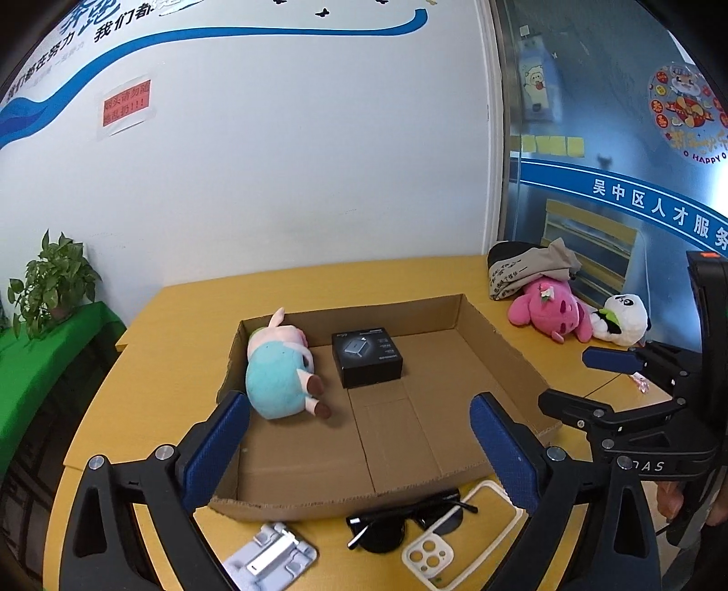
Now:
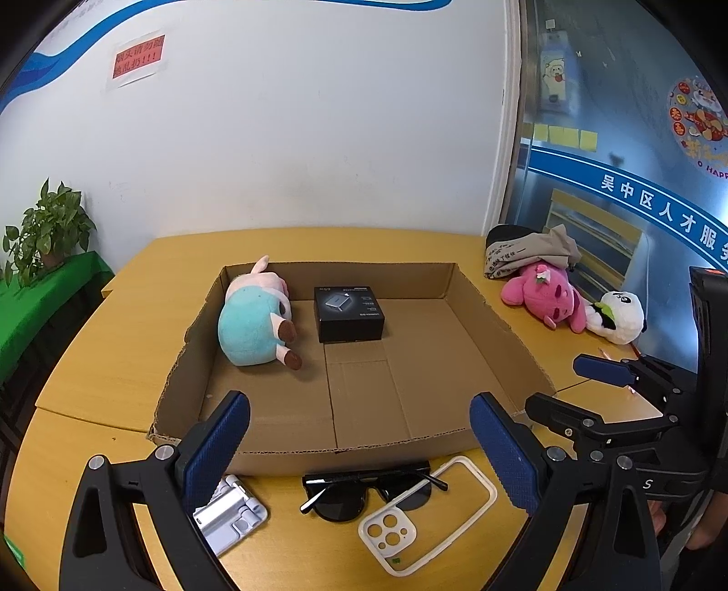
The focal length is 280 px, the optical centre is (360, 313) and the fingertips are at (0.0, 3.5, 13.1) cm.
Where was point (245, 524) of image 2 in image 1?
[297, 565]
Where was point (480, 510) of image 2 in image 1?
[509, 526]
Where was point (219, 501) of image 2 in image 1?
[271, 547]
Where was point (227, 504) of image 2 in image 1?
[279, 550]
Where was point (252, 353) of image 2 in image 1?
[282, 407]
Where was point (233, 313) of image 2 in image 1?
[260, 372]
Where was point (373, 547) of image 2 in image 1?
[416, 571]
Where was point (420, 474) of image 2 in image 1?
[452, 502]
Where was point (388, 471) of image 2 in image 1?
[422, 503]
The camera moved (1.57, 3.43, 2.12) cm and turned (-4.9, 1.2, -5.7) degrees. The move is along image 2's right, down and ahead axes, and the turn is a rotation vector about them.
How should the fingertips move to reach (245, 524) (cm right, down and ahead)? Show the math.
Match in image 1: (297, 565)
Lens distortion: too large to triangulate
Depth ≈ 19.2 cm
Right of the camera ≈ -10.9 cm
Down from the camera ≈ 20.0 cm
Offset = (right, down, depth) - fingertips = (-10.9, 20.0, 19.2) - (0.0, 3.5, 13.1) = (-10.9, 16.5, 6.1) cm
Between the fingers? no
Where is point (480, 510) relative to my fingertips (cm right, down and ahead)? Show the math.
Match in image 1: (509, 526)
Lens distortion: too large to triangulate
Depth ≈ 22.6 cm
Right of the camera ≈ 13.0 cm
Down from the camera ≈ 21.3 cm
Offset = (right, down, depth) - fingertips = (13.0, 21.3, 22.6) - (0.0, 3.5, 13.1) = (13.0, 17.8, 9.5) cm
Between the fingers? no
